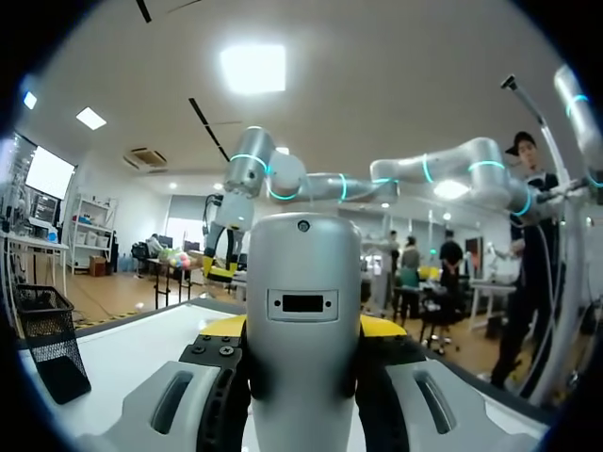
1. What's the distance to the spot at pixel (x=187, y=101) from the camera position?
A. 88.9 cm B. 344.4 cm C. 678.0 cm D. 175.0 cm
D
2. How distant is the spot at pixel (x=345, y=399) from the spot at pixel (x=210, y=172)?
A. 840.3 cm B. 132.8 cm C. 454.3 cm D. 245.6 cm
C
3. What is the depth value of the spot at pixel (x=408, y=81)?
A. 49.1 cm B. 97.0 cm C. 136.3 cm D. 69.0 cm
C
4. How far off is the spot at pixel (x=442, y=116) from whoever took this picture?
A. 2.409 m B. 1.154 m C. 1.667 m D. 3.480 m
C
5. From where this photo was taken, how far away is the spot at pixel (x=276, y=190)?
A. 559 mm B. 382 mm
A
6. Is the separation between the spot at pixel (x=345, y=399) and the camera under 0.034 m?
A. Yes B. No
B
